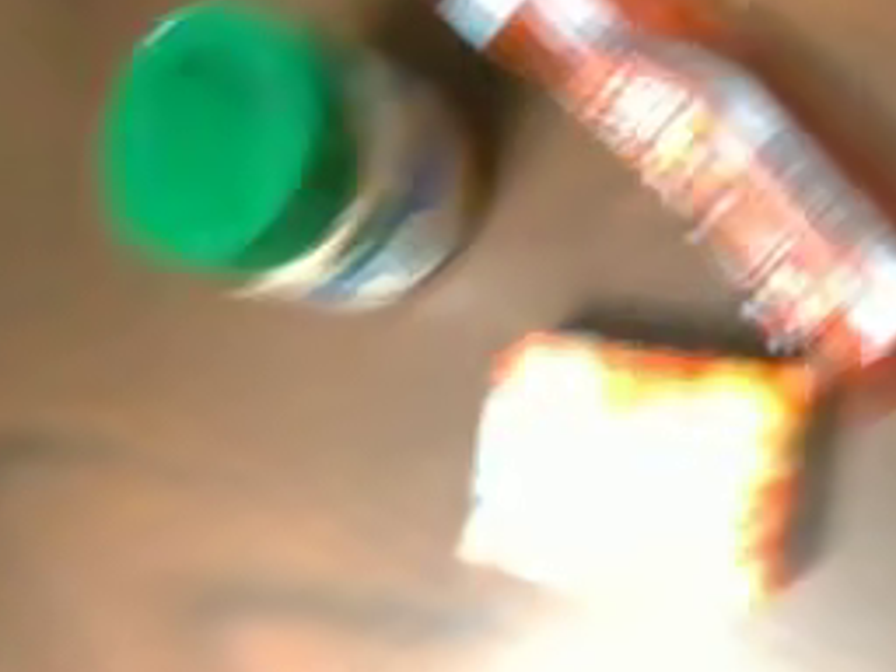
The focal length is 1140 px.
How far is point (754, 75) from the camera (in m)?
0.301
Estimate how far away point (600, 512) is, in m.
0.270
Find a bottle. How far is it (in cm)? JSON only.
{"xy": [281, 155], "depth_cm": 26.2}
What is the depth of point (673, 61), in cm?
29.6
